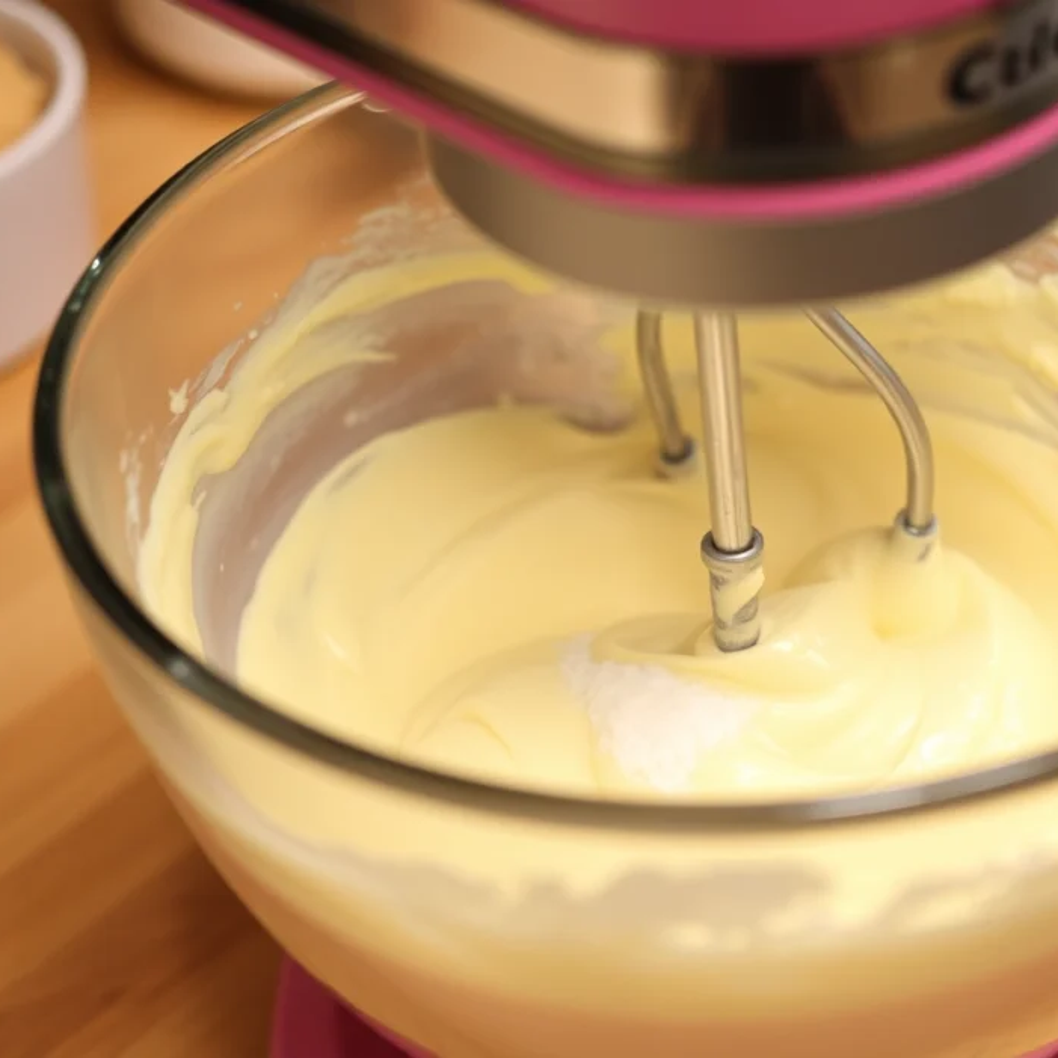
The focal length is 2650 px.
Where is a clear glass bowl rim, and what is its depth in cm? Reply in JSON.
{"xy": [737, 817], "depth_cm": 39.0}
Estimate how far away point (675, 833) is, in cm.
39.1
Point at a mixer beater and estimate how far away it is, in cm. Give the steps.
Position in the image: (732, 470)
Edges: (695, 316), (918, 559)
Size in pixels = √((918 - 695)² + (559 - 316)²) = 330 px
Actual size ≈ 6.3 cm
Depth = focal length × actual size / size in pixels = 2650 × 6.3 / 330 = 50.6 cm
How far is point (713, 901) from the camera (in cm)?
40.8
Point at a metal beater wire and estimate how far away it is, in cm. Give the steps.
Position in the image: (898, 412)
Edges: (832, 310), (934, 530)
Size in pixels = √((934 - 832)² + (530 - 310)²) = 242 px
Actual size ≈ 4.8 cm
Depth = focal length × actual size / size in pixels = 2650 × 4.8 / 242 = 52.6 cm
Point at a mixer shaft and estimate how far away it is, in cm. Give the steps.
Position in the image: (726, 488)
Edges: (713, 313), (738, 649)
Size in pixels = √((738 - 713)² + (649 - 313)²) = 337 px
Actual size ≈ 6.2 cm
Depth = focal length × actual size / size in pixels = 2650 × 6.2 / 337 = 48.8 cm
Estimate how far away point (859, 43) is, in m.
0.353
